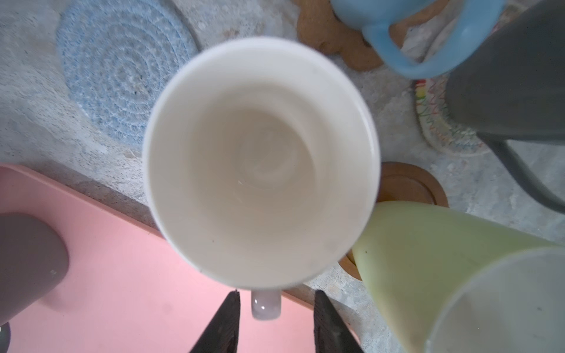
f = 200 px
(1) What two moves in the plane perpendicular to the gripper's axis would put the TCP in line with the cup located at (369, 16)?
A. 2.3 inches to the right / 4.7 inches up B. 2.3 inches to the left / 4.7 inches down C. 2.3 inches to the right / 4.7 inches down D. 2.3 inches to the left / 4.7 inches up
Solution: A.
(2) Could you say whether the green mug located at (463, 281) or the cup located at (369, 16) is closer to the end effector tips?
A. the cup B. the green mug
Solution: B.
